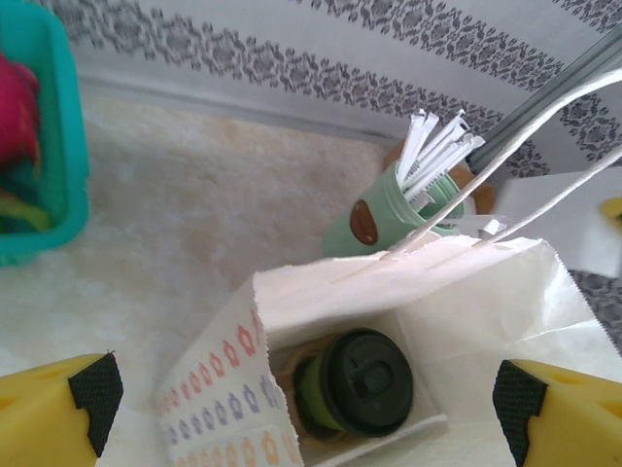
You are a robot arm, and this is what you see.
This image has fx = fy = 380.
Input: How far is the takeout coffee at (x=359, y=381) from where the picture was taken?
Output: About 31 cm.
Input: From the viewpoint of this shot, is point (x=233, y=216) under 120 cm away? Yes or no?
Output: Yes.
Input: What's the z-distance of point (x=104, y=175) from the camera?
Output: About 42 cm.
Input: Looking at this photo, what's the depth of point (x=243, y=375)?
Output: About 18 cm.
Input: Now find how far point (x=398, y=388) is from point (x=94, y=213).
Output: About 34 cm.
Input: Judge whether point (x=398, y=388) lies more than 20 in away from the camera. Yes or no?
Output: No.
